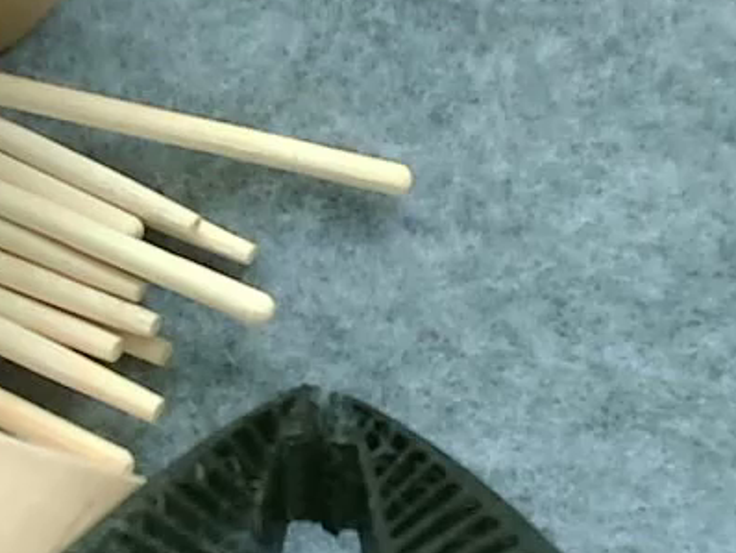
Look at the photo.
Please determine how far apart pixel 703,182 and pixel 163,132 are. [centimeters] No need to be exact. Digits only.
10

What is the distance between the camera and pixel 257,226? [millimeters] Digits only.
152

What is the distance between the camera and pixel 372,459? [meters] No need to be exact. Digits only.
0.11

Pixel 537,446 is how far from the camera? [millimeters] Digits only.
142

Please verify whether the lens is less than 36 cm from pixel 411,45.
yes

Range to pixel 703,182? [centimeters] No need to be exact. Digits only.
15

